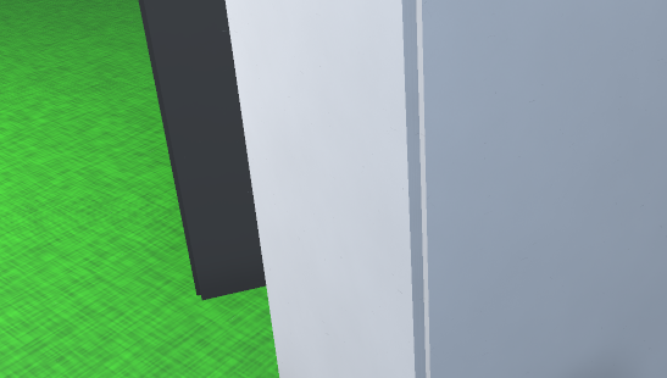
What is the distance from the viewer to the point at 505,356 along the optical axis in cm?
37.1

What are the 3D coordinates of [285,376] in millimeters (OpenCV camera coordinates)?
(-32, 130, 538)

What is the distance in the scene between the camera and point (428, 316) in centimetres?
33.1

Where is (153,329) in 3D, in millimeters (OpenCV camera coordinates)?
(-143, 112, 624)

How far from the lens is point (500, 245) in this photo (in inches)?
13.23

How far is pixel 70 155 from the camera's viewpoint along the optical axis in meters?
0.921

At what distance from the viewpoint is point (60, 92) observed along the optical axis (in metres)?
1.107

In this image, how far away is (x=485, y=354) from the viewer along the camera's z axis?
0.362m

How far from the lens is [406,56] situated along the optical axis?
273mm

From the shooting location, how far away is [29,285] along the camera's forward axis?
2.273 ft

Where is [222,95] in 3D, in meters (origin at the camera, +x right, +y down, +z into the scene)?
(-0.082, -0.070, 0.573)

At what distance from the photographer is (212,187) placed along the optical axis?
60.6cm
